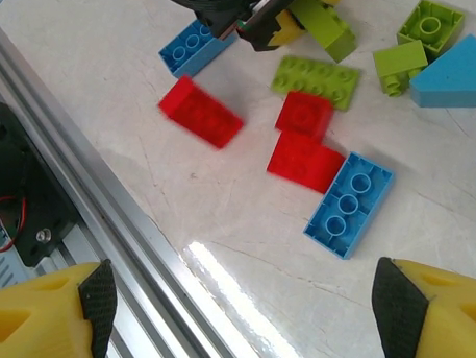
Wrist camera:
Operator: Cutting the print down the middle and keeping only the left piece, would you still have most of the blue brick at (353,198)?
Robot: no
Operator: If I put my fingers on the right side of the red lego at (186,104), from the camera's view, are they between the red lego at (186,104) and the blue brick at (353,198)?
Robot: yes
